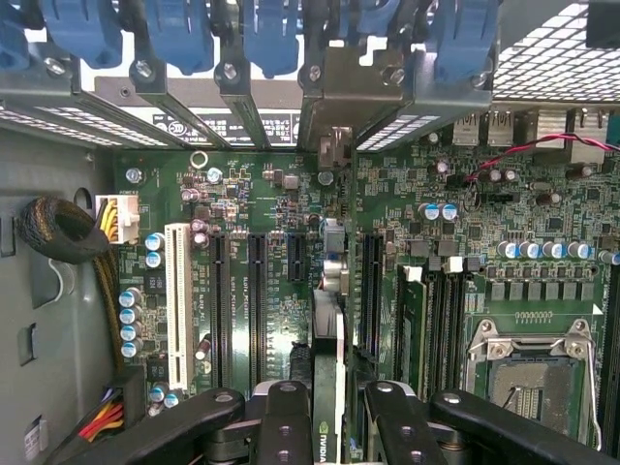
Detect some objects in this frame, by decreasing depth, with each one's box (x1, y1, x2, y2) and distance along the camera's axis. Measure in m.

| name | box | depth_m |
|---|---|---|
| green computer motherboard | [116, 144, 620, 444] | 0.208 |
| red and black wire | [465, 133, 620, 182] | 0.154 |
| black braided cable bundle | [17, 197, 123, 369] | 0.142 |

